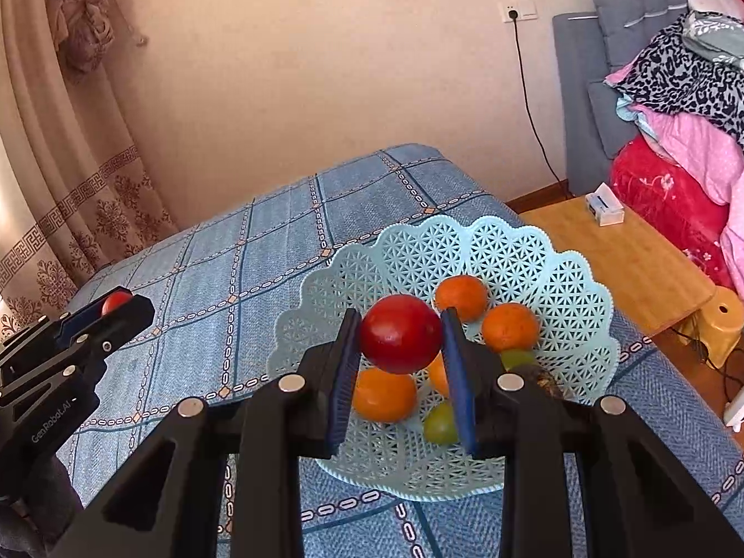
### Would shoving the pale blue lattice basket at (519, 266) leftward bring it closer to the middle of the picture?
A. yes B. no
A.

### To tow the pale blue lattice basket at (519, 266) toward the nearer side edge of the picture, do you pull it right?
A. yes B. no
A.

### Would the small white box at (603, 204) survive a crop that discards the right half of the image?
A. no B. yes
A.

